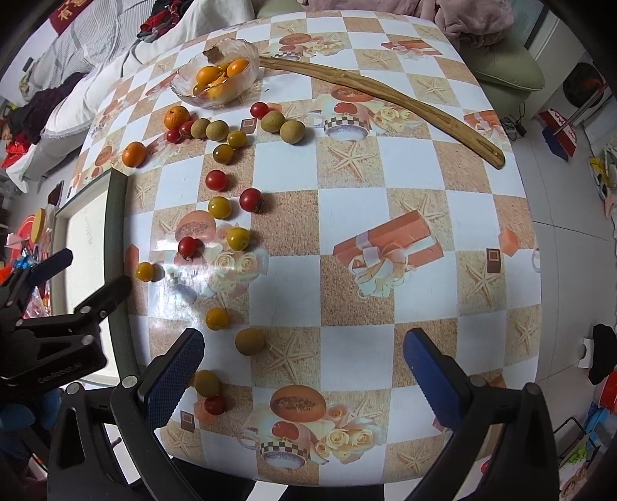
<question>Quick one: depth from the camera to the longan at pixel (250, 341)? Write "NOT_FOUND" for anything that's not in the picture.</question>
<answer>approx. 0.192 meters</answer>
